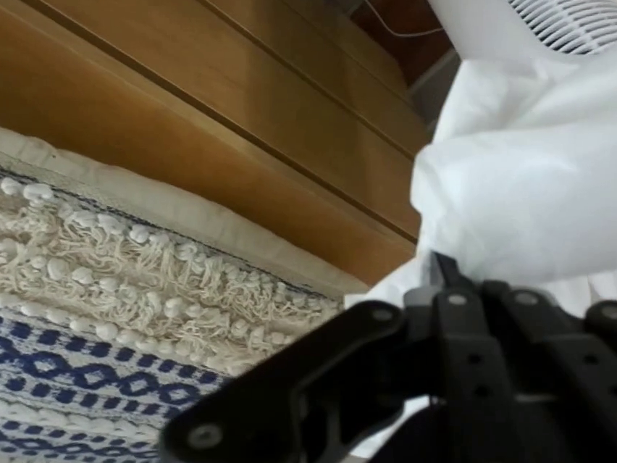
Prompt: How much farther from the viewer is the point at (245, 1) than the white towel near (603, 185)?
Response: Looks like 62.7 cm.

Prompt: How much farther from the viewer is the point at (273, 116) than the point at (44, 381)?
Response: Looks like 9.2 cm.

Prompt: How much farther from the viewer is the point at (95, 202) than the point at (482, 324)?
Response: Looks like 31.1 cm.

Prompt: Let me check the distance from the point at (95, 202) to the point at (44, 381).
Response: approx 19.3 cm

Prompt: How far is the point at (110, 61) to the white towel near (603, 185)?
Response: That's roughly 41.3 cm.

